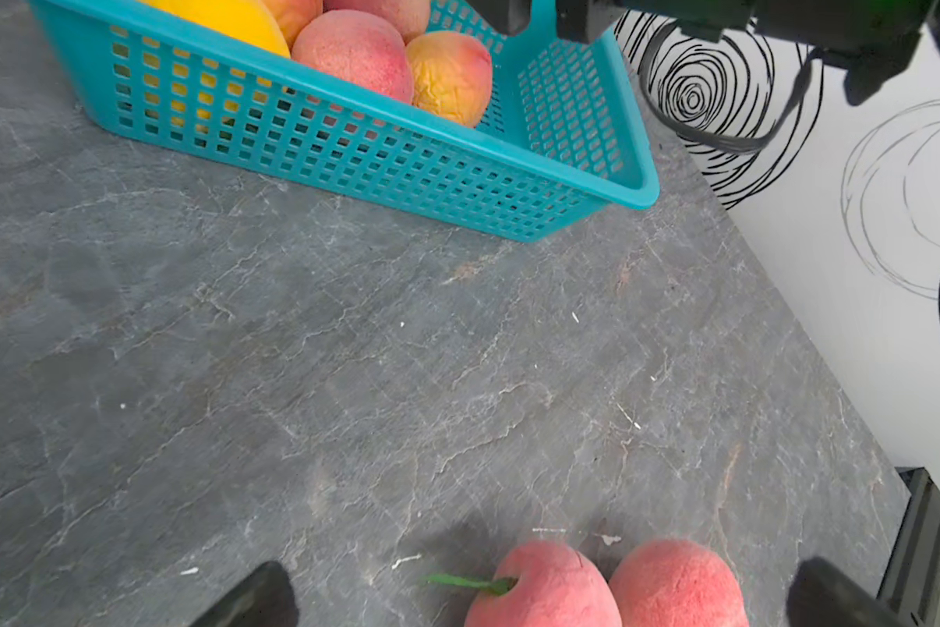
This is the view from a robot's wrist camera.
the move, not forward, that aims the claw at the basket at (362, 153)? Answer in cm. No need to be exact.

The offset is 10 centimeters to the left and 2 centimeters up.

60 centimeters forward along the gripper axis — would that still leave it short of the basket at (362, 153)? Yes or no?

no

